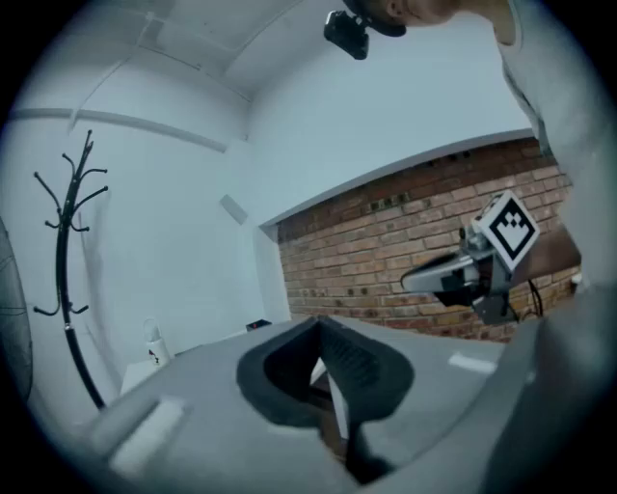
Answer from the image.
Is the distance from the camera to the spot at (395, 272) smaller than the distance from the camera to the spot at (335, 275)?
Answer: yes
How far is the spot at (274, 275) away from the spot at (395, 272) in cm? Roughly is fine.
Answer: 75
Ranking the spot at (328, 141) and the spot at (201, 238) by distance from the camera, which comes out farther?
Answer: spot at (201, 238)
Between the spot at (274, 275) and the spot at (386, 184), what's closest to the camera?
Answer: spot at (386, 184)
